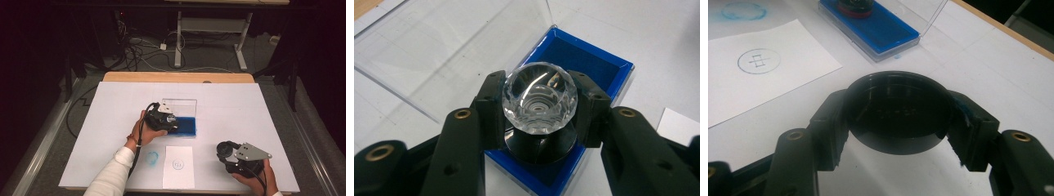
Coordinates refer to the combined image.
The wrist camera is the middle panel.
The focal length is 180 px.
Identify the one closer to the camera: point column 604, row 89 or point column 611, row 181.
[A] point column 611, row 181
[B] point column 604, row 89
A
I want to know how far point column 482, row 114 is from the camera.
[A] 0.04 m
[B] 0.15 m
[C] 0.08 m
C
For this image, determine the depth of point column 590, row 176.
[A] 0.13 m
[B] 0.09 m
A
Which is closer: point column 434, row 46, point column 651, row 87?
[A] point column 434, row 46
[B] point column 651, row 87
B
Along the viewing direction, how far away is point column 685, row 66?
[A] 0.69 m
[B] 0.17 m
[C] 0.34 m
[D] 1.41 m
B
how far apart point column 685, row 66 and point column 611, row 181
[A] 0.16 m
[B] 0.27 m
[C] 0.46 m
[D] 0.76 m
A
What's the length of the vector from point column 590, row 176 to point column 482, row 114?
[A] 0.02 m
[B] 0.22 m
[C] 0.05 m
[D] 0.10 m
D
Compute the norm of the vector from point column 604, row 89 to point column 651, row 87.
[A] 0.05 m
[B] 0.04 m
A
